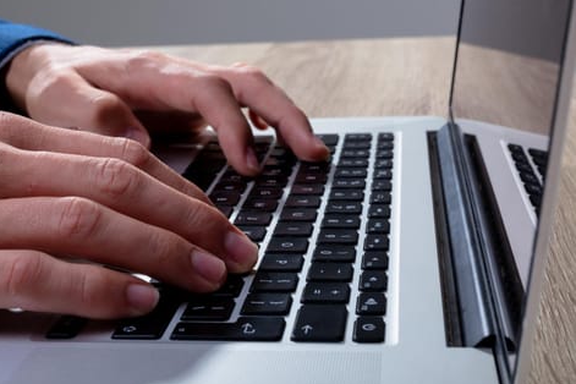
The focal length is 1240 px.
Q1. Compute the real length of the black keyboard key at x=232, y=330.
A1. Approximately 33 mm.

